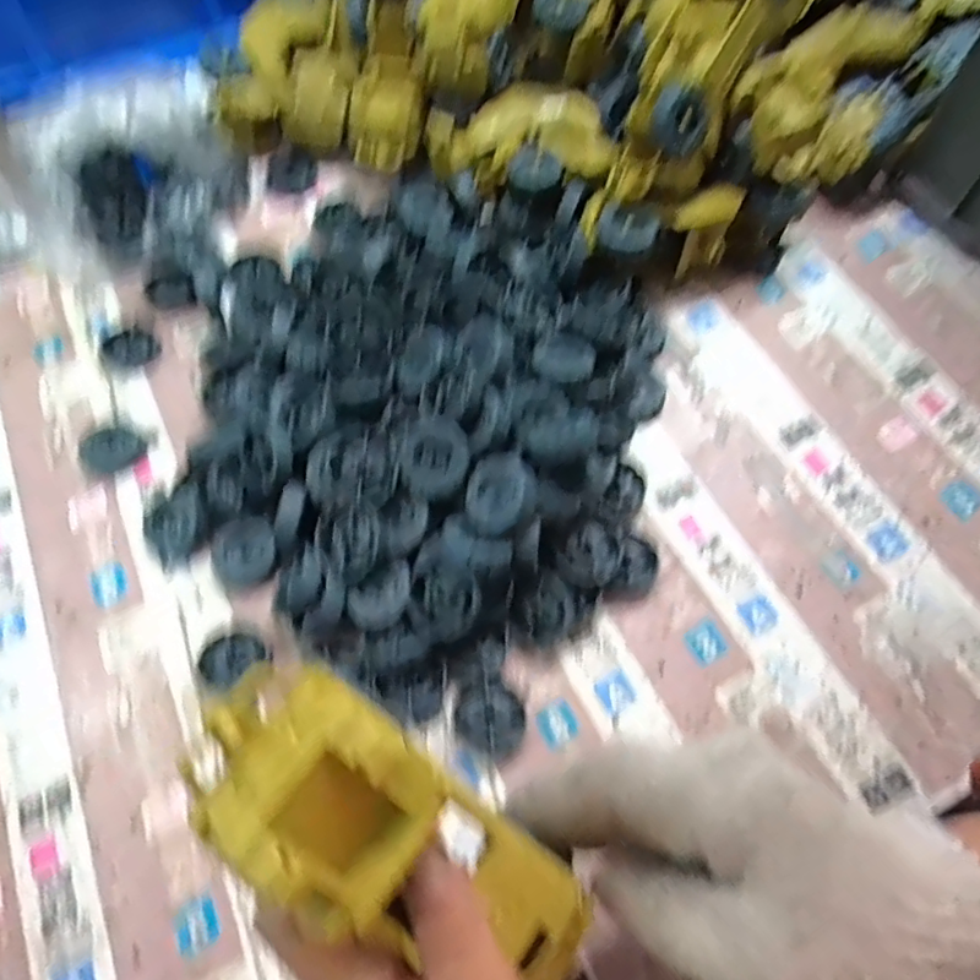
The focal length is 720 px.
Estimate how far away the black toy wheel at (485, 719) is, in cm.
38.0
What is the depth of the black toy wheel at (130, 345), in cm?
48.8
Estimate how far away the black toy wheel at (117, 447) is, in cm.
45.3
